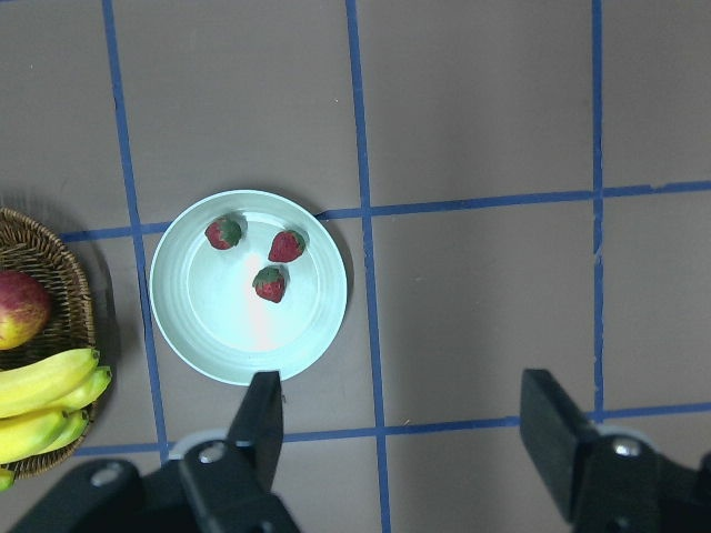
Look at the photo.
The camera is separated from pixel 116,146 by 528 mm.
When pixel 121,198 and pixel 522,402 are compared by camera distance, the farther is pixel 121,198.
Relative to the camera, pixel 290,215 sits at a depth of 522 mm.
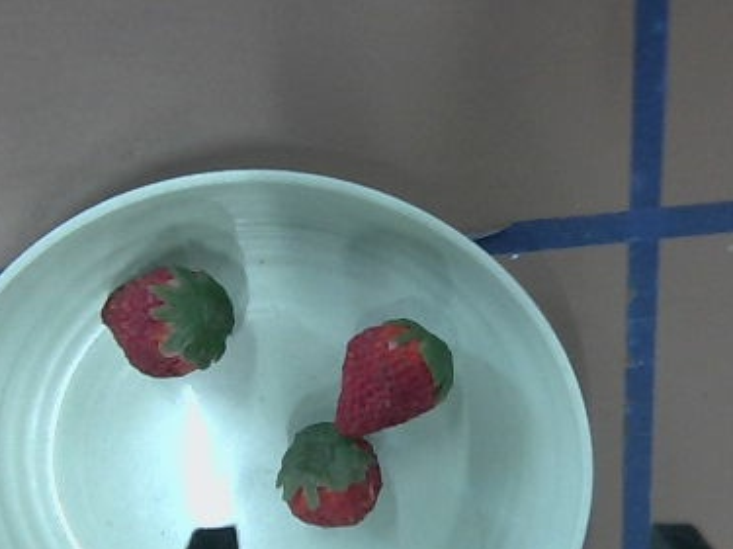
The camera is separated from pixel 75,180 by 268 mm.
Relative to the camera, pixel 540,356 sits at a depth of 269 mm.
